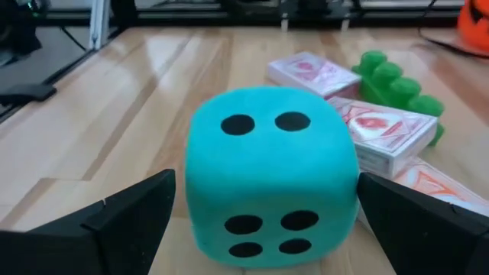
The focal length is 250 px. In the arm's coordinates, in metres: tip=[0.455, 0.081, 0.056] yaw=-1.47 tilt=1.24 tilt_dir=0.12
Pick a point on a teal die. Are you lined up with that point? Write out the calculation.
Teal die: pixel (271, 172)
Going straight down, the gripper lands at: (269, 181)
Gap right in the image ≈ 0.001 m
Gap up in the image ≈ -0.002 m
Image right, in the arm's axes = (cos(yaw), sin(yaw)) = (cos(-1.47), sin(-1.47)) = (0.101, -0.995)
Image up, in the arm's axes = (-sin(yaw), cos(yaw)) = (0.995, 0.101)
Move = gap right × image right + gap up × image up = 0.001 × (0.101, -0.995) + (-0.002) × (0.995, 0.101) = (-0.002, -0.001) m
Goal = tip + move = (0.455, 0.081) + (-0.002, -0.001) = (0.453, 0.080) m
Distance to move = √((-0.002)² + (-0.001)²) = 0.002 m
Lined up (within 0.02 m)? 0.002 < 0.02, so yes
